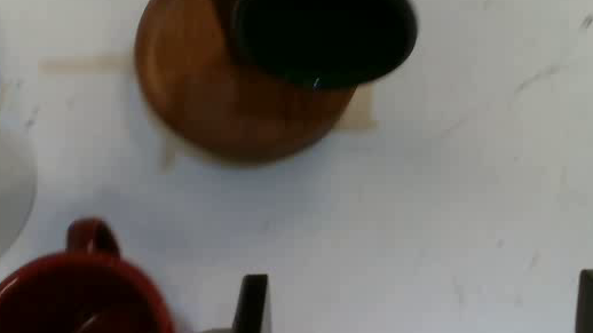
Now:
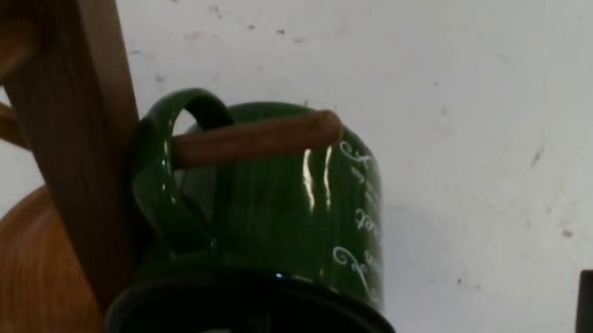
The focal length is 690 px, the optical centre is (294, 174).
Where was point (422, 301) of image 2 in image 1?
[457, 26]
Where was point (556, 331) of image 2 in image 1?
[561, 34]
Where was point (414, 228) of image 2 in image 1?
out of view
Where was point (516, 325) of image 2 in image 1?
[529, 34]
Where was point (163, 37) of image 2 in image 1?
out of view
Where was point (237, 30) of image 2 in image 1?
out of view
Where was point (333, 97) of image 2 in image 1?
out of view
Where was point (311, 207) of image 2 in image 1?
out of view
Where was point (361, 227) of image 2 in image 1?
out of view
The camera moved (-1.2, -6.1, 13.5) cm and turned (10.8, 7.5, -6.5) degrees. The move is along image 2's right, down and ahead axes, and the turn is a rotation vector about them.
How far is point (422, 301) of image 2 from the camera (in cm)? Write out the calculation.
In image 1: (457, 26)
Lens distortion: small
With the camera's turn undone = (457, 26) rotated by (-10.8, -7.5, 6.5) degrees = (369, 173)
Shift in y = 173 - 301 = -128 px
Pixels from centre = 173 - 174 = -1 px
Depth = (focal length × move down - pixels from centre × move ahead) / shift = (690 × (-6.1) - (-1) × 13.5) / (-128) = (-4209 - (-13.5)) / (-128) = -4195.5 / (-128) = 32.8 cm
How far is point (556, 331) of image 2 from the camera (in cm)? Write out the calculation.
In image 1: (561, 34)
Lens distortion: small
With the camera's turn undone = (561, 34) rotated by (-10.8, -7.5, 6.5) degrees = (464, 193)
Shift in y = 193 - 331 = -138 px
Pixels from centre = 193 - 174 = 19 px
Depth = (focal length × move down - pixels from centre × move ahead) / shift = (690 × (-6.1) - 19 × 13.5) / (-138) = (-4209 - 256.5) / (-138) = -4465.5 / (-138) = 32.4 cm
